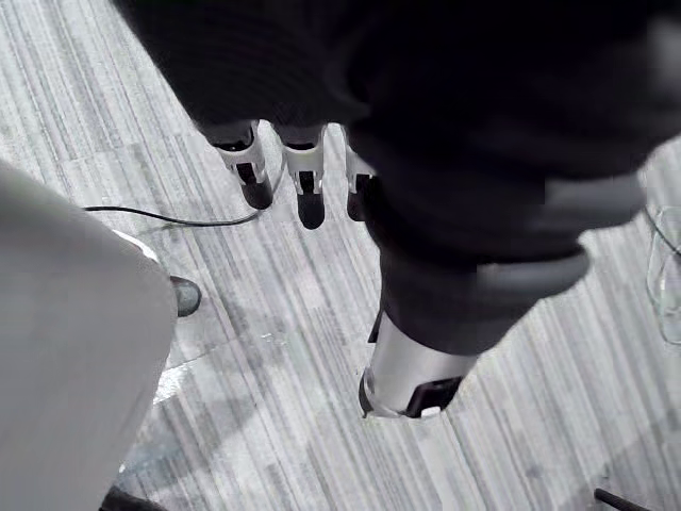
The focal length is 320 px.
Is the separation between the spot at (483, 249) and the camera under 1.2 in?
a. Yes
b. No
b
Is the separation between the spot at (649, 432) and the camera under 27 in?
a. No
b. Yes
a
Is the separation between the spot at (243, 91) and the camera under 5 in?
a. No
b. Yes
b
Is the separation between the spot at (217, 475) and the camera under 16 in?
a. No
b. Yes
a
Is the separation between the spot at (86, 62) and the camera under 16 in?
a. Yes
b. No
b
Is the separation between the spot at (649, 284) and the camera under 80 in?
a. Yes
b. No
a
